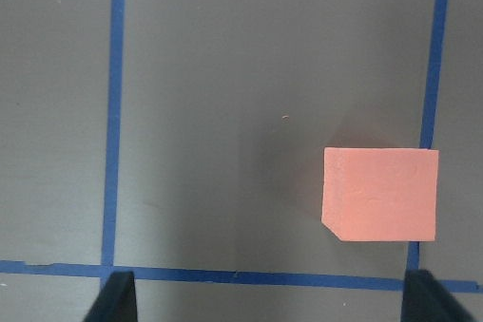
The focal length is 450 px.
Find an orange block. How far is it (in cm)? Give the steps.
Location: (378, 191)
Endpoints: (324, 193), (436, 195)
Span in the image = √((436 - 324)² + (195 - 193)²) = 112 px
Real span ≈ 7.7 cm
Distance from the camera = focal length · real span / span in the image = 450 · 7.7 / 112 = 30.9 cm
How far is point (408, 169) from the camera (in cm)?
28.6
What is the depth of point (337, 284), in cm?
35.5
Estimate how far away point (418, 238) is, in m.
0.290
